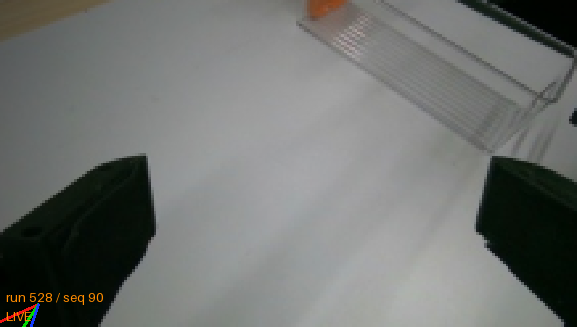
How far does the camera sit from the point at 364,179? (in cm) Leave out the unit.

28.3

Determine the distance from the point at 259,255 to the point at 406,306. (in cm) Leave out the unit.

10.8

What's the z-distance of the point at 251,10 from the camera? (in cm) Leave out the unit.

39.1

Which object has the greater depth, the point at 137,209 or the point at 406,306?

point at 406,306

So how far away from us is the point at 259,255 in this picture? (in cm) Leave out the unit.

23.4

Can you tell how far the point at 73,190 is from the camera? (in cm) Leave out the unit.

7.2

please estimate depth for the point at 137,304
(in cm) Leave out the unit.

20.6

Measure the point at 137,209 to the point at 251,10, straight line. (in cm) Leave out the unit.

36.2

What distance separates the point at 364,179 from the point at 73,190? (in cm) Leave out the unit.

23.8

